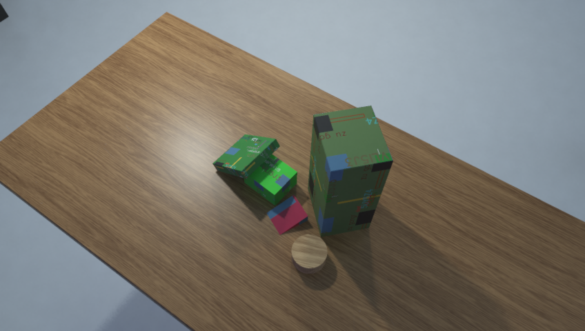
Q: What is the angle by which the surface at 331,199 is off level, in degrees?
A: Approx. 90 deg
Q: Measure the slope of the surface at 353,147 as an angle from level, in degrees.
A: Approx. 0 deg
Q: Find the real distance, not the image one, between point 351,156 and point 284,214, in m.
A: Approx. 0.220 m
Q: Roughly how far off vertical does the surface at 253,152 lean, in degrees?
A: Approx. 55 deg
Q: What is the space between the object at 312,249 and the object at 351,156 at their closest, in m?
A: Approx. 0.012 m
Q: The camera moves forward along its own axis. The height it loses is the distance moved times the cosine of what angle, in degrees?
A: Approx. 33 deg
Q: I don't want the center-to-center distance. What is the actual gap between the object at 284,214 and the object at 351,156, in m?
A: Approx. 0.014 m
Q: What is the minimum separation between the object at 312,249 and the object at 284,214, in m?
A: Approx. 0.029 m
